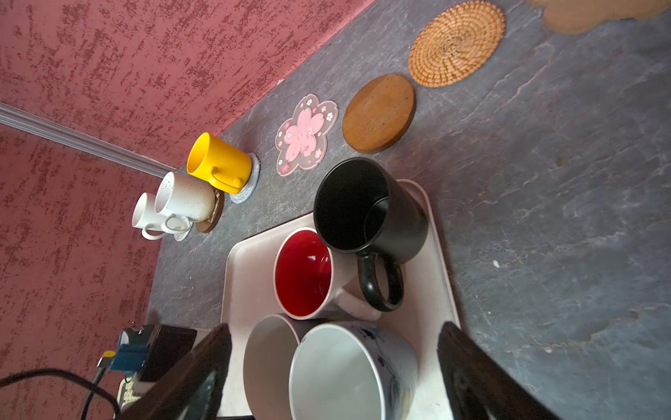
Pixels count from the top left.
What forward distance along the tool axis separates the fingertips from the black cup seen at (362, 207)?
19.0 centimetres along the approach axis.
The black cup seen at (362, 207), relative to the gripper: left side or right side?
Right, as far as I can tell.
